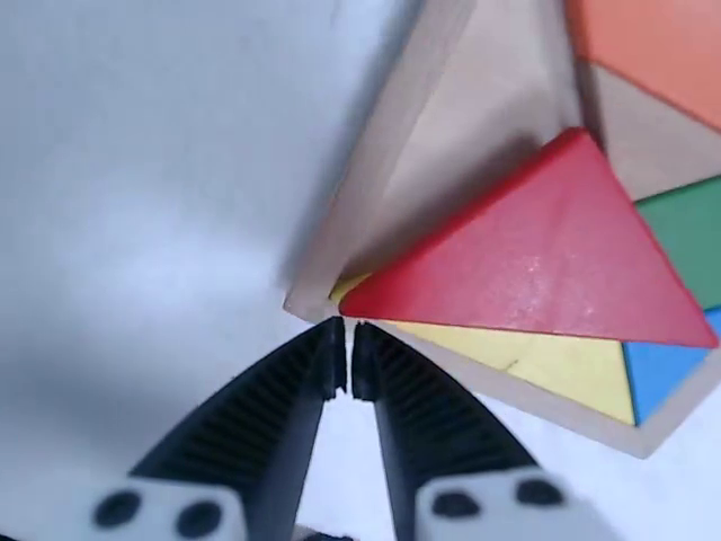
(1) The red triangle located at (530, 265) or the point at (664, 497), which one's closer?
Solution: The red triangle located at (530, 265)
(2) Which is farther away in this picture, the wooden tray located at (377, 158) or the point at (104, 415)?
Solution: The point at (104, 415)
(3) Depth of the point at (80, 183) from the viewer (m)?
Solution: About 0.132 m
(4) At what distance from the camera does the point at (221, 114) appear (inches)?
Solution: About 4.9 in
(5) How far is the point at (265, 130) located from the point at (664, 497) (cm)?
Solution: About 16.7 cm
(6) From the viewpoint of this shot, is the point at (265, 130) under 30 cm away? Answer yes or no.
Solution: Yes
